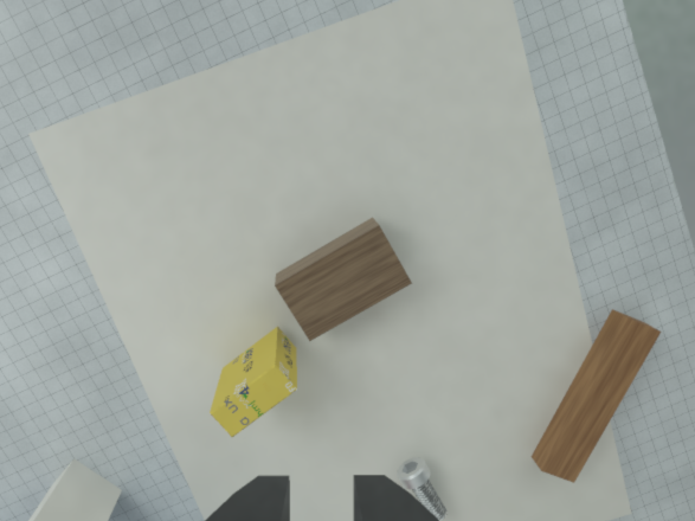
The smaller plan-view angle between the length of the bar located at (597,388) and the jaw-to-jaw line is 67°.
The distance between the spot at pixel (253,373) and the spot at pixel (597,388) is 7.7 in.
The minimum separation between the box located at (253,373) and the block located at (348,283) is 0.5 in.
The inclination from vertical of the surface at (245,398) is 89°.
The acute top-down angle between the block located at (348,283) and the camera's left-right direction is 30°.
